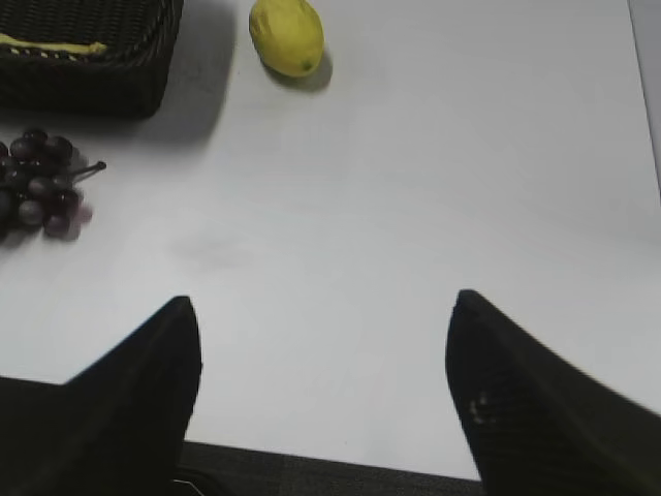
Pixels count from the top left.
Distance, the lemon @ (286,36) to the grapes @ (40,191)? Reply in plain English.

The 3D distance between the lemon @ (286,36) and the grapes @ (40,191) comes to 22.1 centimeters.

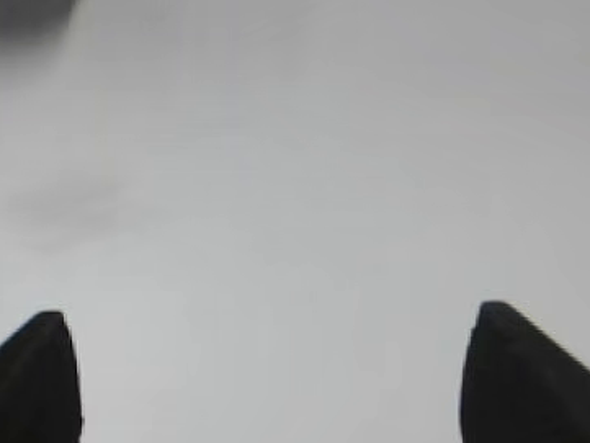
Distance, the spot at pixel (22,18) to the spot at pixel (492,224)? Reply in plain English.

The 3D distance between the spot at pixel (22,18) and the spot at pixel (492,224) comes to 24.7 centimeters.

